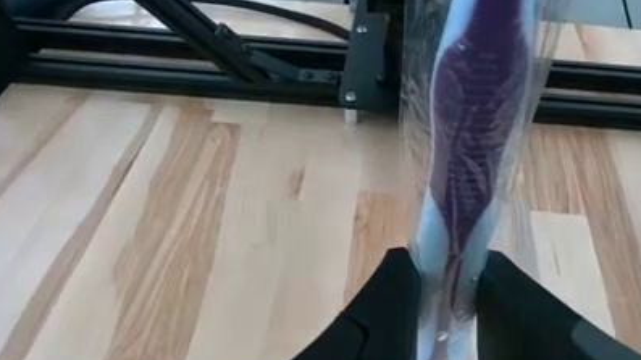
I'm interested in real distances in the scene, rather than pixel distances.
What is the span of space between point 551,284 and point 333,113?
0.23 m

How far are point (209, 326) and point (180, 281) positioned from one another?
4.1 cm

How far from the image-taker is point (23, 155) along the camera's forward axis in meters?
0.45

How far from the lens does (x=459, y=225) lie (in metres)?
0.09

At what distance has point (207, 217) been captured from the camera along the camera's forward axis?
0.39 m

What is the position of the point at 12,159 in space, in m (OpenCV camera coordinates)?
(-0.236, -0.016, 0.443)

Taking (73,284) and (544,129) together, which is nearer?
(73,284)

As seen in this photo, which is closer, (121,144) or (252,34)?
(121,144)

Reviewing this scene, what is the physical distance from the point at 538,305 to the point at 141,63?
18.72 inches

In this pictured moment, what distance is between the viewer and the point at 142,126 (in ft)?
1.52

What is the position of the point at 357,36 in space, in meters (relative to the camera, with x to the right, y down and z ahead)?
(0.038, -0.139, 0.508)

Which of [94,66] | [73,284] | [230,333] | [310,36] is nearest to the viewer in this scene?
[230,333]

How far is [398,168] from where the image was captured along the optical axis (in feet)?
1.37

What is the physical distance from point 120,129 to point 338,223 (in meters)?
0.21

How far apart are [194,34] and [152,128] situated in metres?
0.09

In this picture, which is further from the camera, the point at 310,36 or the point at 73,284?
the point at 310,36

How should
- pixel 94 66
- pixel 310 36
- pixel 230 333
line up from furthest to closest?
pixel 310 36 > pixel 94 66 > pixel 230 333

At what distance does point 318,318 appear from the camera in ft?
1.09

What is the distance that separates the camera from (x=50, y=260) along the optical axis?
37.4 centimetres

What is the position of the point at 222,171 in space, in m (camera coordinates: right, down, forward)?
(-0.074, -0.006, 0.424)

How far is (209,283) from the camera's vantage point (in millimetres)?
355

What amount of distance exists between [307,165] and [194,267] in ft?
0.39

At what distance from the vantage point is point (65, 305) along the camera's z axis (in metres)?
0.35
